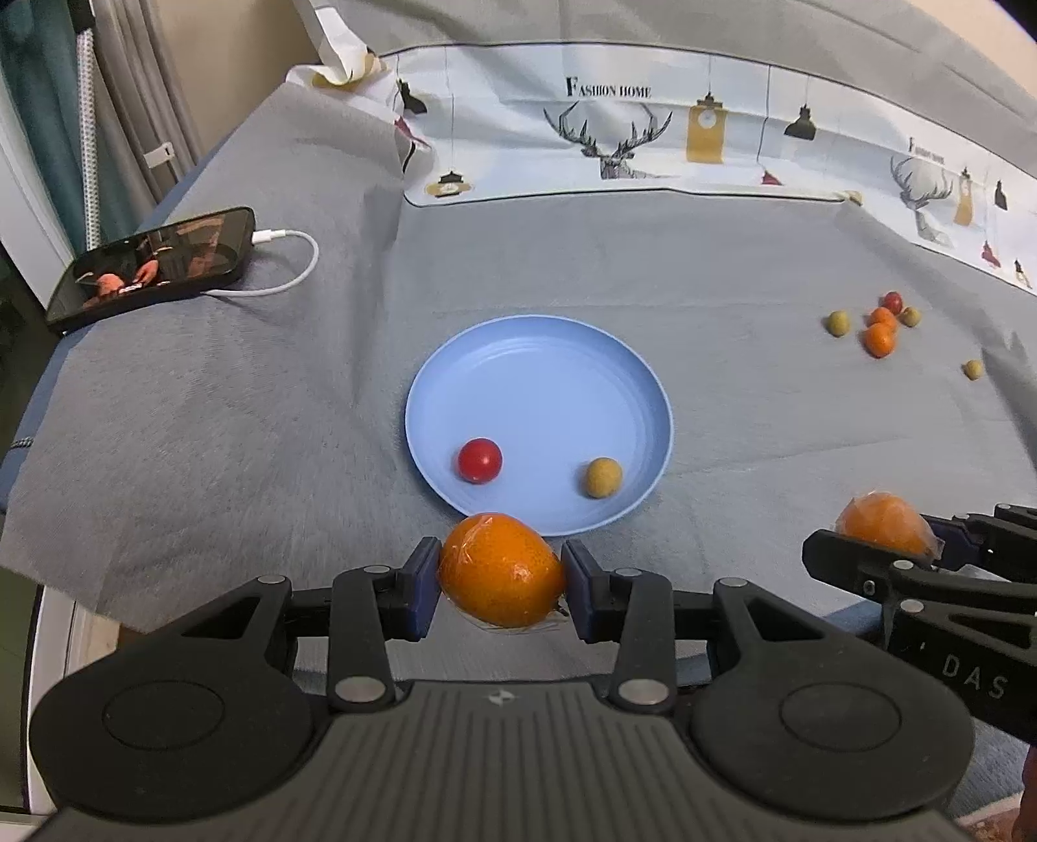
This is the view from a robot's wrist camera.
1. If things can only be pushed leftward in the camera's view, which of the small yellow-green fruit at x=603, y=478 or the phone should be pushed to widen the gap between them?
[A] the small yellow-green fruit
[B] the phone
[B]
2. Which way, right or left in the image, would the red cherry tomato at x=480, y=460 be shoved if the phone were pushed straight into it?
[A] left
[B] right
[B]
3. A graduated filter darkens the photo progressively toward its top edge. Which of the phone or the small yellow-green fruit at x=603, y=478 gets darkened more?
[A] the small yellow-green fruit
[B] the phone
[B]
